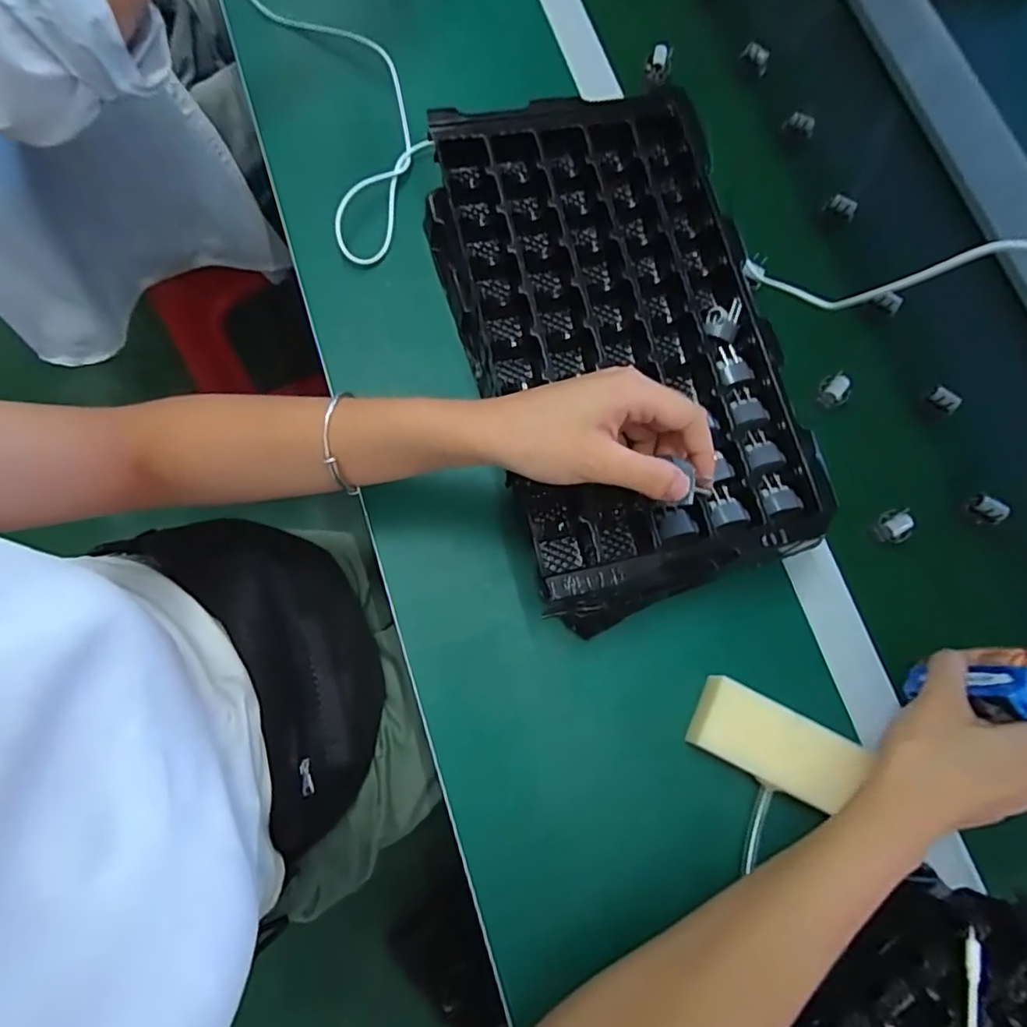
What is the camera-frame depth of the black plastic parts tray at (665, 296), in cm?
42.9
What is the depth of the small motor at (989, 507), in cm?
48.0
